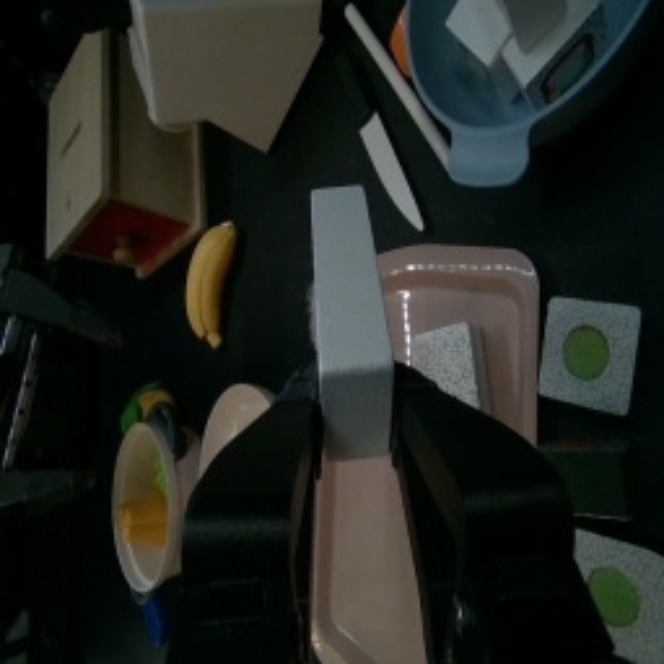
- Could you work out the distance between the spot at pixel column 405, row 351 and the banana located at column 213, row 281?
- My estimate is 0.203 m.
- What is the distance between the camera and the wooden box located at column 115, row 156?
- It's roughly 0.379 m from the lens.
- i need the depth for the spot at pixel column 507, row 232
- It's about 0.232 m away.
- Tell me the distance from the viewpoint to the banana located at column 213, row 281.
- 0.386 m, roughly.
